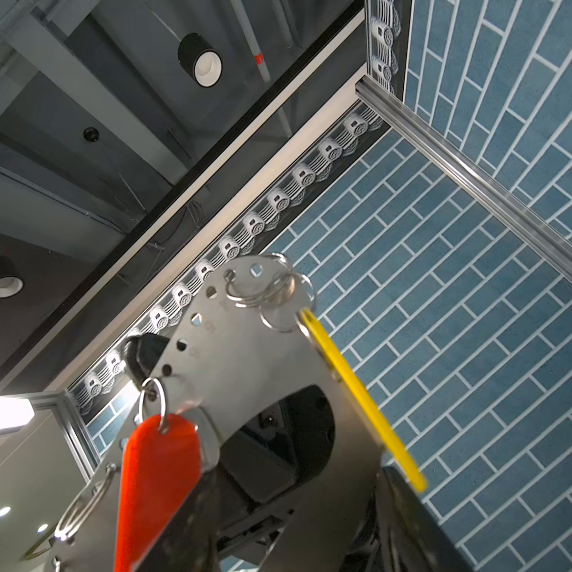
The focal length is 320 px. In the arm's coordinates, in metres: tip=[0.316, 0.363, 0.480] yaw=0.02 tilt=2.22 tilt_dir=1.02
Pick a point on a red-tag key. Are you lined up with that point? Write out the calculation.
Red-tag key: pixel (160, 475)
Where the gripper would land if lowered vertically: (291, 483)
Gap right in the picture ≈ -0.028 m
Gap up in the picture ≈ -0.005 m (measured parallel to the ground, though from here the point appears above the landing spot)
Picture right, in the arm's axes = (cos(yaw), sin(yaw)) = (cos(0.02), sin(0.02)) = (1.000, 0.020)
Picture up, in the arm's axes = (-sin(yaw), cos(yaw)) = (-0.020, 1.000)
Move = gap right * picture right + gap up * picture up = -0.028 * (1.000, 0.020) + (-0.005) * (-0.020, 1.000) = (-0.028, -0.006) m
New position = tip + move = (0.316, 0.363) + (-0.028, -0.006) = (0.288, 0.357) m
Length of the move = sqrt((-0.028)^2 + (-0.006)^2) = 0.029 m
Lined up (within 0.02 m)? 0.029 >= 0.02, so no
